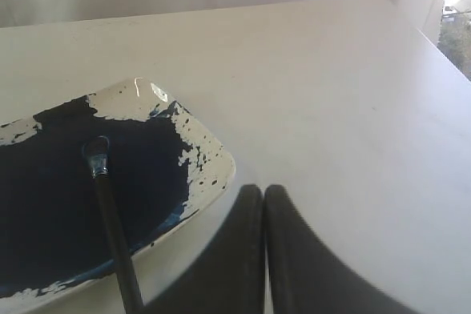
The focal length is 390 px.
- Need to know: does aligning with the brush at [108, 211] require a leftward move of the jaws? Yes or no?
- Yes
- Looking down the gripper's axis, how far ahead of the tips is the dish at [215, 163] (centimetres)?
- Approx. 21.1 cm
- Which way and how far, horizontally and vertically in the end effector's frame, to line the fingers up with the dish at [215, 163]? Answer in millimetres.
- 35 mm to the left / 93 mm down
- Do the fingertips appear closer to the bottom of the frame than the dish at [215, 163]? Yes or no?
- Yes
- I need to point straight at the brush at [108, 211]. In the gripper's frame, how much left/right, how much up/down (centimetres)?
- 12.2 cm to the left / 12.1 cm down
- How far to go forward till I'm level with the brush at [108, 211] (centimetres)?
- Approx. 18.0 cm
